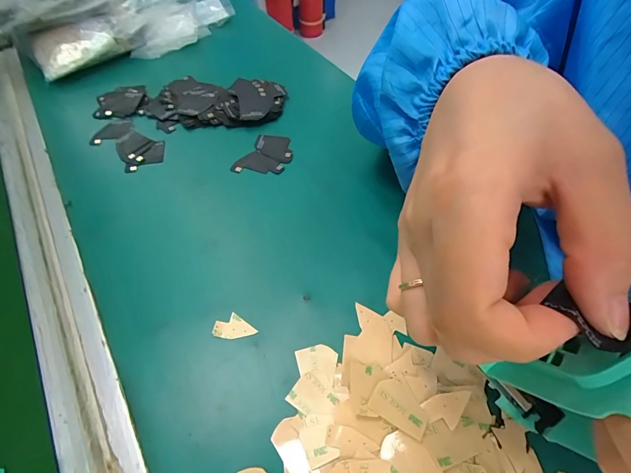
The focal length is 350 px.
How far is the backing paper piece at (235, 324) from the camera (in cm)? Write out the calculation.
Edge pixels: (212, 334), (252, 326)
Physical span ≈ 2.6 cm
Apparent span = √((252 − 212)² + (334 − 326)²) = 41 px
Depth = focal length × physical span ÷ apparent span = 350 × 2.6 ÷ 41 = 22.2 cm
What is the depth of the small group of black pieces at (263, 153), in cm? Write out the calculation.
Edge pixels: (237, 159), (291, 161)
Physical span ≈ 4.7 cm
Apparent span = √((291 − 237)² + (161 − 159)²) = 54 px
Depth = focal length × physical span ÷ apparent span = 350 × 4.7 ÷ 54 = 30.5 cm
